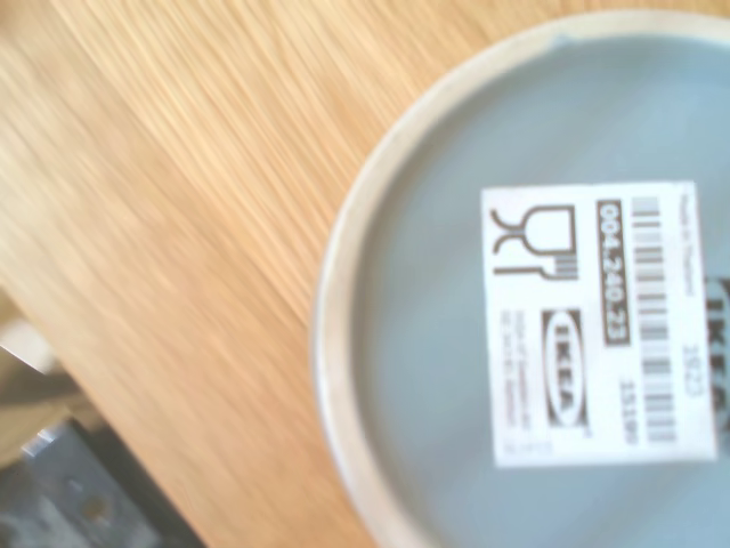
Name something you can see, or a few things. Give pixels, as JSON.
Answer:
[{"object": "white ikea barcode sticker", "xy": [599, 327]}]

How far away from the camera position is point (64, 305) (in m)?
0.159

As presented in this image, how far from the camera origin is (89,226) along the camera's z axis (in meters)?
0.160

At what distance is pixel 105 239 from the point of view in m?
0.161
